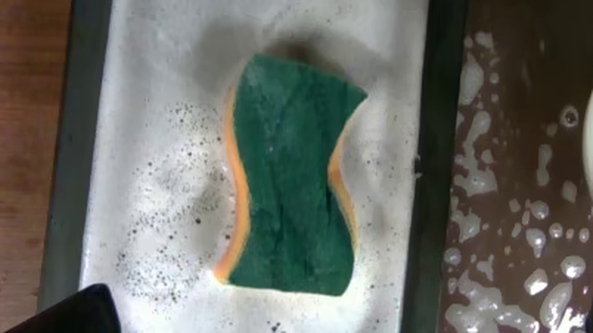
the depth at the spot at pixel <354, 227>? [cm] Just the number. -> 27.4
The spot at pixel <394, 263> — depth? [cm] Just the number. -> 28.1
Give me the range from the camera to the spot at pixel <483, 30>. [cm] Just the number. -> 28.8
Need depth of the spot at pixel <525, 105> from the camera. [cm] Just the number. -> 29.4
